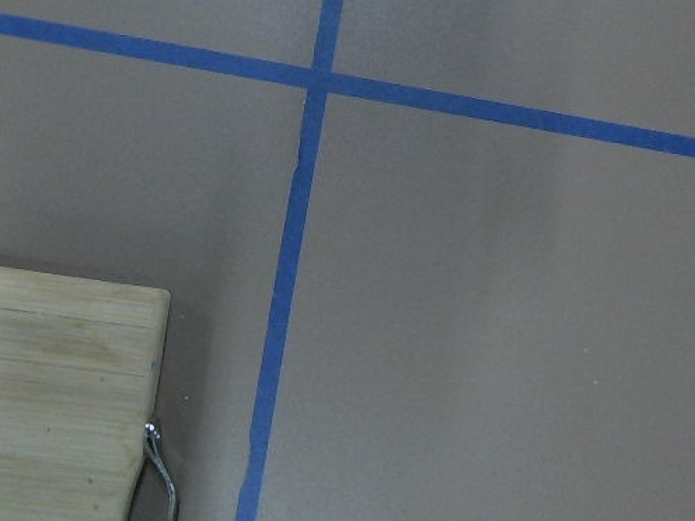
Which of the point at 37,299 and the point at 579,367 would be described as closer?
the point at 37,299

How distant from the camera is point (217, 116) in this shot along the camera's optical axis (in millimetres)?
330

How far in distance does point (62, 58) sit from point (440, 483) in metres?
0.288

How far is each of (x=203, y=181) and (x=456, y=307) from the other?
14.4cm

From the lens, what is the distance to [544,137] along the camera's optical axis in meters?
0.343

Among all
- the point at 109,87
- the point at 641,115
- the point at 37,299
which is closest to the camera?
the point at 37,299

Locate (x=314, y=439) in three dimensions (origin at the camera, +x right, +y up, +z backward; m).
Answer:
(-0.017, -0.091, -0.327)

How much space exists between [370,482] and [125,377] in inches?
5.21

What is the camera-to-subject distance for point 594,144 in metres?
0.345

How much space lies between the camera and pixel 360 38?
0.337m

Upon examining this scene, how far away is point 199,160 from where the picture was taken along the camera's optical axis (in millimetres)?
328

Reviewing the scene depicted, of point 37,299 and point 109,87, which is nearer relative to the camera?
point 37,299

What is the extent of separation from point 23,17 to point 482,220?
0.831ft

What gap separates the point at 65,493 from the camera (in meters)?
0.300

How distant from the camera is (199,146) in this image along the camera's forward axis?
32.8 centimetres

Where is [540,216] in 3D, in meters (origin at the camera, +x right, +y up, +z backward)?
(0.101, 0.023, -0.341)

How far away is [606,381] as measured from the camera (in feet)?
1.115

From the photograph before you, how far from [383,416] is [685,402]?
16.2cm

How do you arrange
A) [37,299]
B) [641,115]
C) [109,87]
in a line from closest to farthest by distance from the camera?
[37,299] → [109,87] → [641,115]

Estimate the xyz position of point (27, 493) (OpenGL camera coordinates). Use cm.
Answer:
(-14.9, -10.9, -29.9)

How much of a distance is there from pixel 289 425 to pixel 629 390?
0.589ft

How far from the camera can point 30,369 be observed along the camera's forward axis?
0.301m

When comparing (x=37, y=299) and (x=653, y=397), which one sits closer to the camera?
(x=37, y=299)
